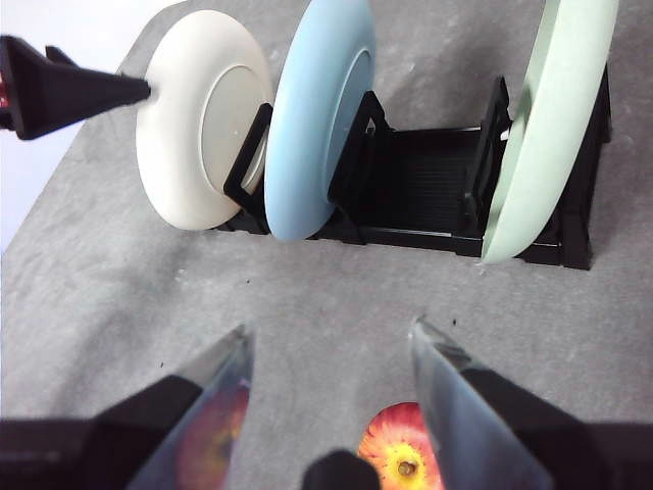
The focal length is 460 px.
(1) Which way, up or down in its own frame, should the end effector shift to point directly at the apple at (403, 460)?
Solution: Shift down.
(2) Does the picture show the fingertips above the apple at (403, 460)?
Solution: Yes.
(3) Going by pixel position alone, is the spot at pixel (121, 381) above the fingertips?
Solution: No.
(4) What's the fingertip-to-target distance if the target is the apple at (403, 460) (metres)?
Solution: Close to 0.166 m.
